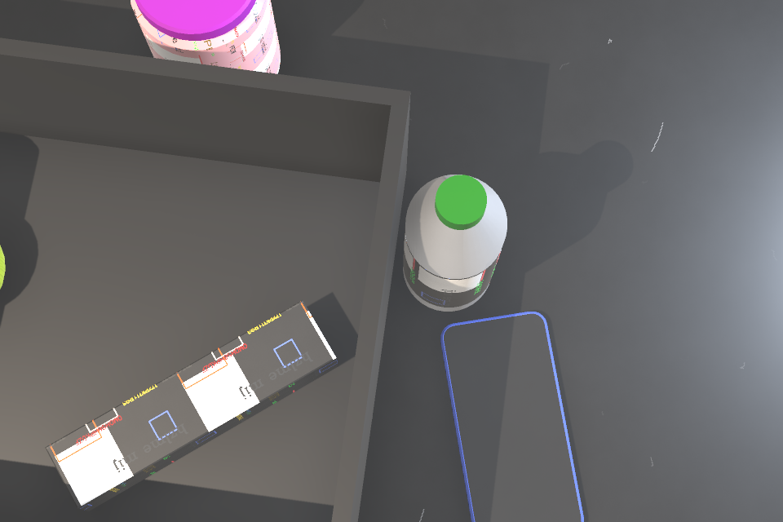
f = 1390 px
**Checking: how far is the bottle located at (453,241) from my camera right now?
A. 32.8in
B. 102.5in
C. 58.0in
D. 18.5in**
A

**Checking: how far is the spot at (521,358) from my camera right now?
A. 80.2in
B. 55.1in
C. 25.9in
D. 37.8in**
D

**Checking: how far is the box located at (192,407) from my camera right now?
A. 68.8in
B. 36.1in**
B

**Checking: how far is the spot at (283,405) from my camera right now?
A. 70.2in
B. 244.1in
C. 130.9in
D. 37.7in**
D

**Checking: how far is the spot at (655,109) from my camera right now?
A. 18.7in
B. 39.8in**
B

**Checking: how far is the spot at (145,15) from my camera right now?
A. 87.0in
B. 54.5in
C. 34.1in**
C

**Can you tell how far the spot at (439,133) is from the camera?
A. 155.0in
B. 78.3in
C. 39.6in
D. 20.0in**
C

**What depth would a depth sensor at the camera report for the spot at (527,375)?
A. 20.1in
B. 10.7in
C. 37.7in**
C

